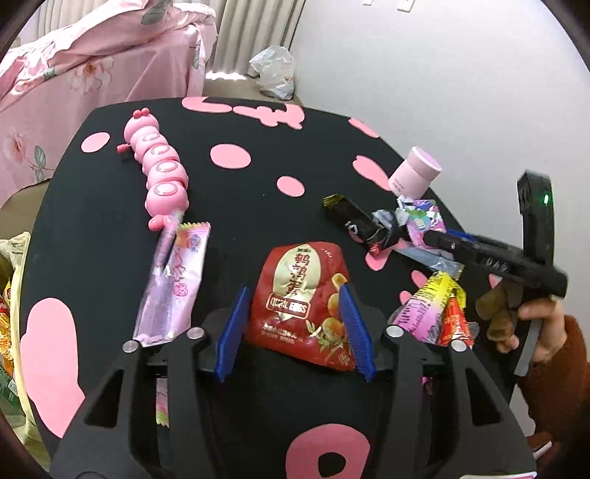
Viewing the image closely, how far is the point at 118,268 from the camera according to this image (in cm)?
11.1

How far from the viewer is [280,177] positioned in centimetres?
21.7

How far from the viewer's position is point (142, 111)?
158mm

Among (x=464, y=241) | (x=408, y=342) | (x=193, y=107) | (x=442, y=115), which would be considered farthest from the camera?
(x=442, y=115)

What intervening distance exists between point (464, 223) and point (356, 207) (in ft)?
1.845

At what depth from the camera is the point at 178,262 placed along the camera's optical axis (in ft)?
0.371

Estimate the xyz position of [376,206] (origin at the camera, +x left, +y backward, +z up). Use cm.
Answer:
(-9.5, -24.3, 3.2)

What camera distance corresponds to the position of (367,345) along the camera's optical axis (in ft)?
0.235

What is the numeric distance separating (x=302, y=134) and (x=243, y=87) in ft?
5.609

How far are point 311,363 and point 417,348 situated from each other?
0.239ft

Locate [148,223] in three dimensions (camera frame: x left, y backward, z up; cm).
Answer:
(9.3, -12.6, 0.8)

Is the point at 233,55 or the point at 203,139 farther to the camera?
the point at 233,55

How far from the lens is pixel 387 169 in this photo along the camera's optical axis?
32.4 centimetres

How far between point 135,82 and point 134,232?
1.168ft

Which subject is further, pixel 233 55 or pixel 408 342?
pixel 233 55

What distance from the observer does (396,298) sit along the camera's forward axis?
170 millimetres

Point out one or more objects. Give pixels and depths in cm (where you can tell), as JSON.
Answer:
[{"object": "red quail-egg packet", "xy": [305, 301], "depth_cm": 11.9}, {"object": "crumpled silver scrap", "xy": [383, 217], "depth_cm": 19.6}, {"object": "pale yellow bag", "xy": [16, 258]}, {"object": "pale pink snack wrapper", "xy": [173, 287], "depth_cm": 10.3}]

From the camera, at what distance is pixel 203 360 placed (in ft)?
0.211
